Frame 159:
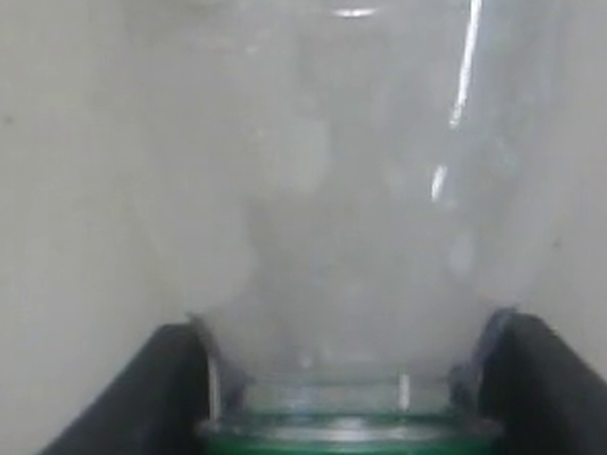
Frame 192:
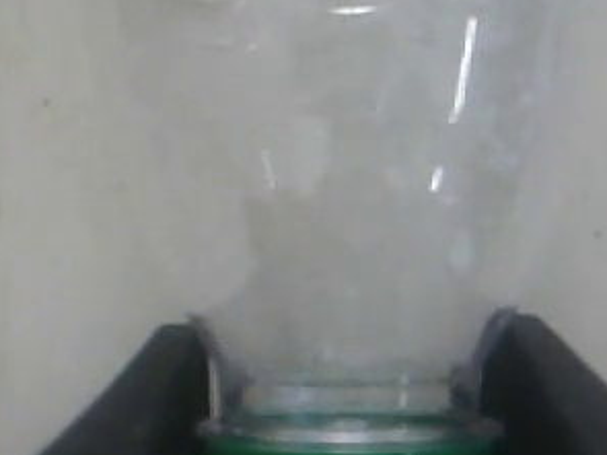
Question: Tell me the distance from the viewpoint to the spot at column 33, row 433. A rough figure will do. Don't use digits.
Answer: Fifteen centimetres

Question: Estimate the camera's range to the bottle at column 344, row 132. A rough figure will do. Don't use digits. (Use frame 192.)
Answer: Fourteen centimetres

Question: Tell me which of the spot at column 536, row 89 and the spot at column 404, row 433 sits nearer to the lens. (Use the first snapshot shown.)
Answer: The spot at column 404, row 433

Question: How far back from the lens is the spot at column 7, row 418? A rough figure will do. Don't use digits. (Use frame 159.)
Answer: Fifteen centimetres

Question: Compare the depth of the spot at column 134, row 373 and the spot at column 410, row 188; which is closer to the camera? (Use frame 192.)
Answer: The spot at column 134, row 373

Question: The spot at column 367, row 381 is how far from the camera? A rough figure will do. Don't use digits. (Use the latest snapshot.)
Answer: Eleven centimetres

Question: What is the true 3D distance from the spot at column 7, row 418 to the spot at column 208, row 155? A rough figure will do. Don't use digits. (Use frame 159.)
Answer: Five centimetres

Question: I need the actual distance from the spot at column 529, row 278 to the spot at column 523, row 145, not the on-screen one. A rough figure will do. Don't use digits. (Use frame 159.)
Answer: Two centimetres

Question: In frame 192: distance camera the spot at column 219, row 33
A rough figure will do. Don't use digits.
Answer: Fifteen centimetres

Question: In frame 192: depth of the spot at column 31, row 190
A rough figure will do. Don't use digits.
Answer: Fifteen centimetres

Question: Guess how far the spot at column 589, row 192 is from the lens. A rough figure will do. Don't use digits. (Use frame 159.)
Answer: Fourteen centimetres

